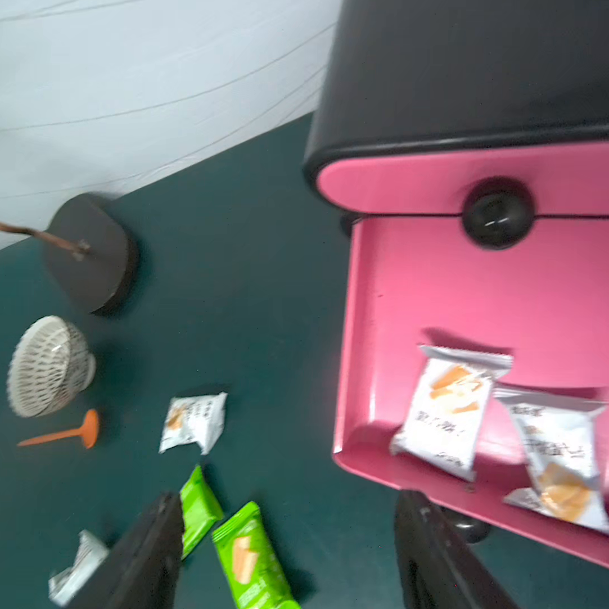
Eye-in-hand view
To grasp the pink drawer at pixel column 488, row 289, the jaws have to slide right.
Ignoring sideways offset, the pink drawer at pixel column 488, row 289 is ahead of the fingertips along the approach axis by 6in.
